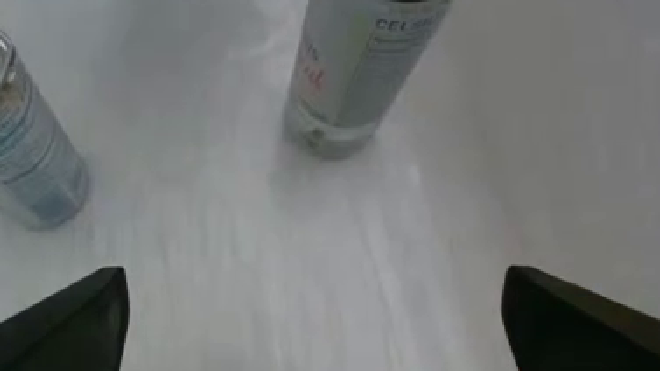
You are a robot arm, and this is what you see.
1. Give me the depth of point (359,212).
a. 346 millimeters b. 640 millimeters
a
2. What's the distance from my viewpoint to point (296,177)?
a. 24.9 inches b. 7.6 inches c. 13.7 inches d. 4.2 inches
c
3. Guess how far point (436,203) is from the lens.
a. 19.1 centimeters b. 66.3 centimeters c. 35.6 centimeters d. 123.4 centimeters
c
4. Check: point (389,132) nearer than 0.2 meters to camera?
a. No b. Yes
a
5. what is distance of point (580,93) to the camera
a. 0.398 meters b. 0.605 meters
a
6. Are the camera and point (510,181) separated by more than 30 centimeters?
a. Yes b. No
a
